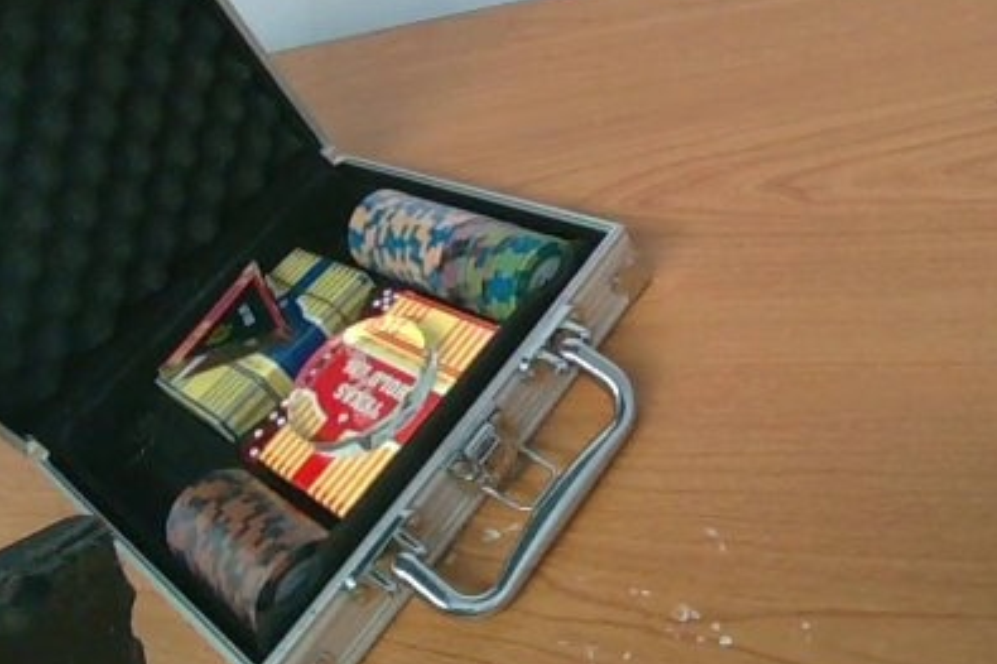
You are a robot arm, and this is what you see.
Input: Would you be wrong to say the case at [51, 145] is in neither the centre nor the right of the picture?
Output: no
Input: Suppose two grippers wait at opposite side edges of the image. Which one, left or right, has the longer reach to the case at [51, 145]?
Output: right
